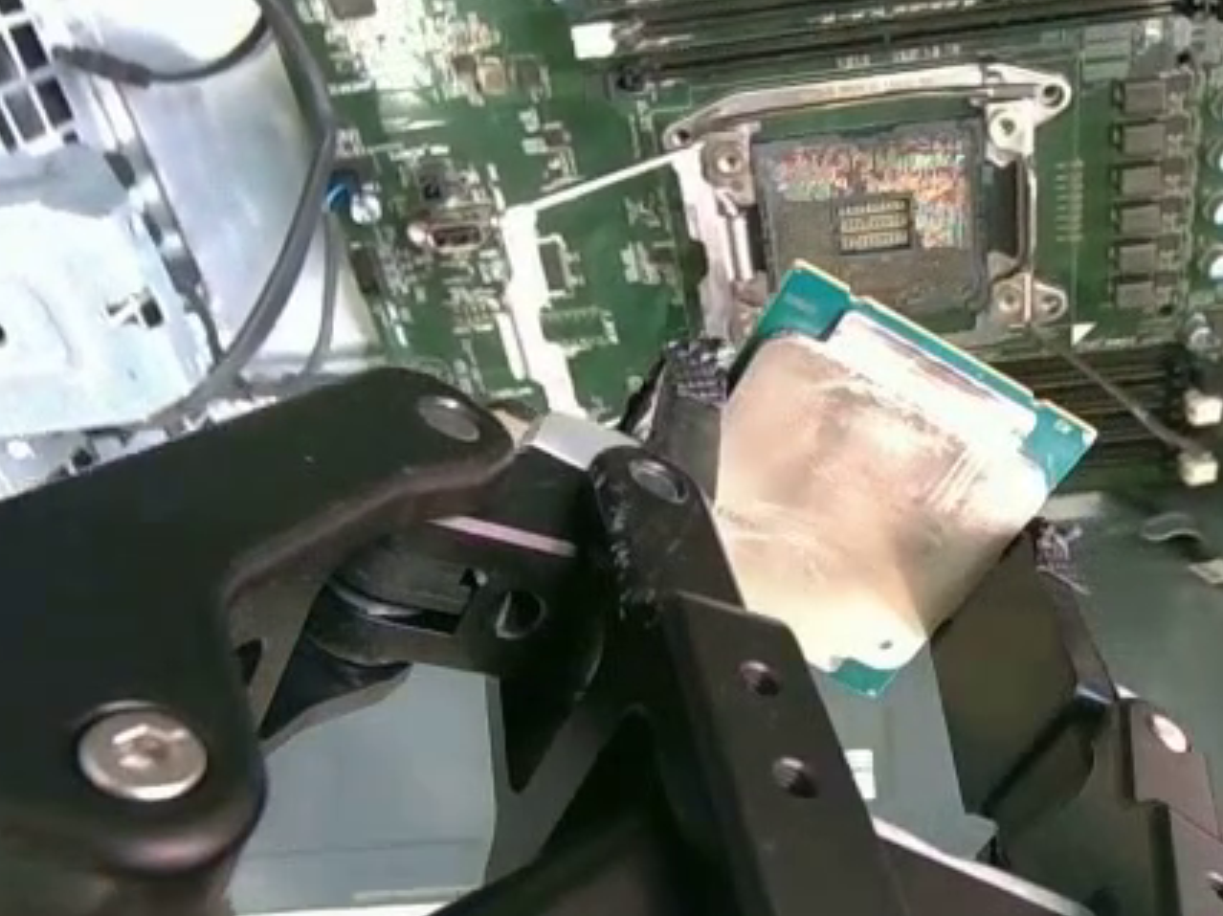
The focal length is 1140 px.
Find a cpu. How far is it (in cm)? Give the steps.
Pixel: (868, 495)
Endpoints: (721, 410), (987, 565)
Span in pixels = sqrt((987 - 721)^2 + (565 - 410)^2) = 308 px
Physical span: about 4.1 cm
Distance = focal length * physical span / span in pixels = 1140 * 4.1 / 308 = 15.2 cm
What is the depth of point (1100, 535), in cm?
34.1
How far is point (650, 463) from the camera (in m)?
0.116
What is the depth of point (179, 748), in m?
0.061
